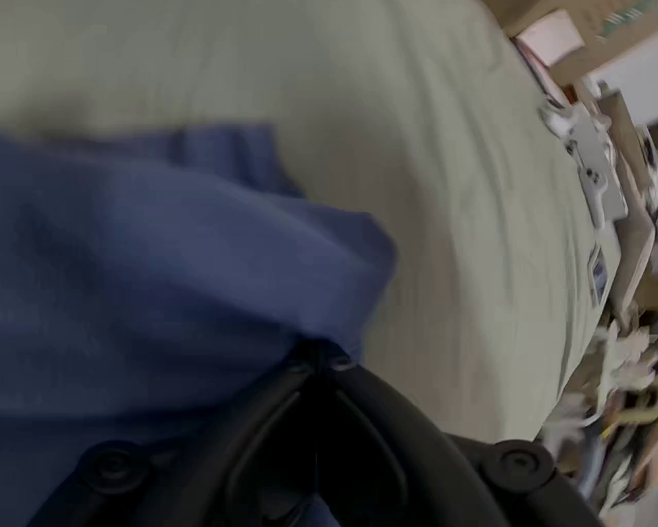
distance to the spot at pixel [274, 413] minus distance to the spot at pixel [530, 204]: -151 millimetres
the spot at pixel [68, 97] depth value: 71 millimetres
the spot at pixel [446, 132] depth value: 173 millimetres
